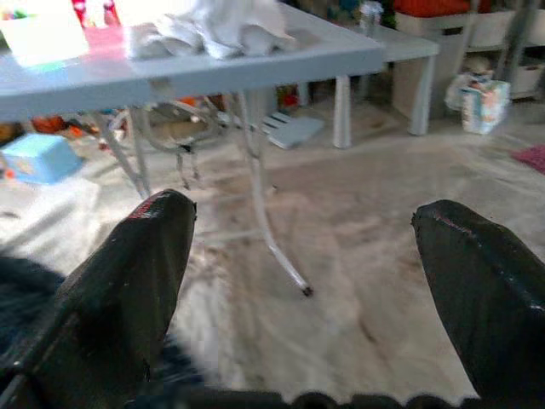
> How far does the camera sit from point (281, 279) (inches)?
42.3 inches
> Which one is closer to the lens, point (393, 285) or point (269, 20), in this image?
point (269, 20)
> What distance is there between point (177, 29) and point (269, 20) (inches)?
6.6 inches
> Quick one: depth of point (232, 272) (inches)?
44.0 inches
